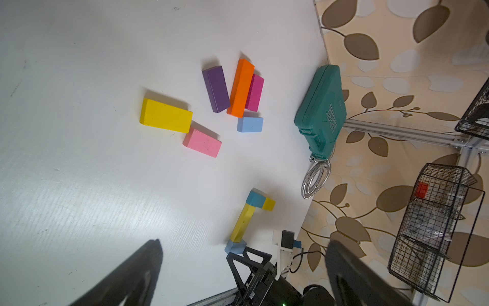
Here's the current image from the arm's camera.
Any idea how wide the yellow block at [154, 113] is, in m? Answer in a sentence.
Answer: The width across the yellow block at [154, 113] works out to 0.028m.
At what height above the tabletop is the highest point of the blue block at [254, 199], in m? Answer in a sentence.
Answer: Measured up from the tabletop, the highest point of the blue block at [254, 199] is at 0.015m.
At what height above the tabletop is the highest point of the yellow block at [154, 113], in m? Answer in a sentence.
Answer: Measured up from the tabletop, the highest point of the yellow block at [154, 113] is at 0.015m.
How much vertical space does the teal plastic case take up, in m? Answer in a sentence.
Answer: The teal plastic case stands 0.054m high.
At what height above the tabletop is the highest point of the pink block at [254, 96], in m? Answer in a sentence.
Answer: The top of the pink block at [254, 96] is 0.015m above the tabletop.
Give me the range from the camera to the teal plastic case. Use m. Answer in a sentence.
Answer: As far as I can tell, the teal plastic case is 0.463m from the camera.
